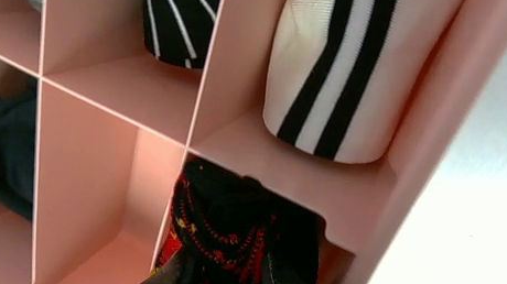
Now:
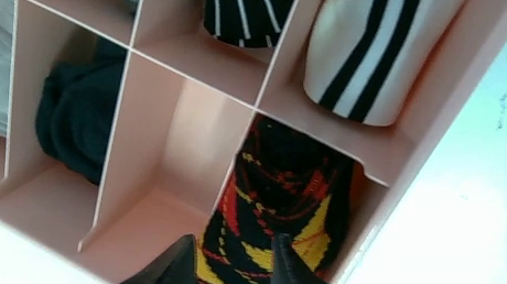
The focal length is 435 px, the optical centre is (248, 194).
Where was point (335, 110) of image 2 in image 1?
[298, 145]
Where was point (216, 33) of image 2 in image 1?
[156, 54]
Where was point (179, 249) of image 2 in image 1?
on the gripper
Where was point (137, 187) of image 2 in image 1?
[92, 233]
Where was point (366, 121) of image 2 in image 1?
[338, 158]
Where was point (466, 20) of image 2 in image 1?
[465, 19]
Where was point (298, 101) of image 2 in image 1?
[256, 134]
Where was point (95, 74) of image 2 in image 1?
[22, 107]
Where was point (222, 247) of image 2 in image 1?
out of view
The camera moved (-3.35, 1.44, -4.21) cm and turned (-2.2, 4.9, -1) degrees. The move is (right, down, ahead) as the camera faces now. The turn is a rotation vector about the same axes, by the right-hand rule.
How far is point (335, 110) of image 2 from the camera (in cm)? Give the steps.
Same point in image 1: (298, 145)
Lens distortion: small
With the camera's turn undone = (298, 145) rotated by (2.2, -4.9, 1) degrees = (262, 129)
Parallax in x = 262 - 335 = -73 px
Pixels from centre = 262 - 248 = 14 px
Depth = (focal length * move right - pixels from centre * move ahead) / parallax = (435 * (-3.35) - 14 * (-4.21)) / (-73) = (-1457.25 - (-58.94)) / (-73) = -1398.31 / (-73) = 19.2 cm
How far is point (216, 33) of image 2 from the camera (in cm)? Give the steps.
Same point in image 1: (156, 54)
Lens distortion: small
With the camera's turn undone = (156, 54) rotated by (2.2, -4.9, 1) degrees = (118, 30)
Parallax in x = 118 - 216 = -98 px
Pixels from centre = 118 - 248 = -130 px
Depth = (focal length * move right - pixels from centre * move ahead) / parallax = (435 * (-3.35) - (-130) * (-4.21)) / (-98) = (-1457.25 - 547.3) / (-98) = -2004.55 / (-98) = 20.5 cm
